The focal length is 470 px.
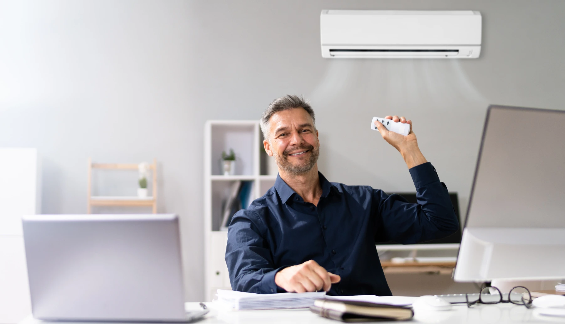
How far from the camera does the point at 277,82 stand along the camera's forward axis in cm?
371

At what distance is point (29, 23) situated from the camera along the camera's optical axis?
11.8 feet

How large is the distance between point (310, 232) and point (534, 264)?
0.81m

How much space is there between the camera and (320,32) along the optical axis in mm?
3681

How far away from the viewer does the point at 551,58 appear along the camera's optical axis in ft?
12.7

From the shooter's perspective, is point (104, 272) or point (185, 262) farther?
point (185, 262)

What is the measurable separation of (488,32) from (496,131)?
331cm

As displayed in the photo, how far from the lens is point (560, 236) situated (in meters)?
1.02

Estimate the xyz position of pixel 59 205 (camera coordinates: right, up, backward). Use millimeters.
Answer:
(-1656, -323, -3505)

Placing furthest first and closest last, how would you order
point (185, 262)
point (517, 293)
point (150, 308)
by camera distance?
point (185, 262) > point (517, 293) > point (150, 308)

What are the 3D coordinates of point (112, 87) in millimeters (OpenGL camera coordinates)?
(-1303, 571, -3614)

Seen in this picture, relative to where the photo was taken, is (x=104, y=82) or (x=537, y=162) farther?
(x=104, y=82)

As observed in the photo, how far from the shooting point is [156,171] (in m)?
3.47

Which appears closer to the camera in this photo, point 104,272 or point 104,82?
point 104,272

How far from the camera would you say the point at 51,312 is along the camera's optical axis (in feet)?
3.05

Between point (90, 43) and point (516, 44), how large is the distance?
3413 millimetres

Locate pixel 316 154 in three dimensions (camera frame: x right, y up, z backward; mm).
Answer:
(135, 28, -1880)

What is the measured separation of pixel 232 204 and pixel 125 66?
4.52ft

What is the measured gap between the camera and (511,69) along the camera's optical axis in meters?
3.83

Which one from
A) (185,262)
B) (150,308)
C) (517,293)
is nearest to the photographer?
(150,308)

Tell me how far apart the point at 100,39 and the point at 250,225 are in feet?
8.71

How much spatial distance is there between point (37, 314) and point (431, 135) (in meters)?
3.31

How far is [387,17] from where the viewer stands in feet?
12.0
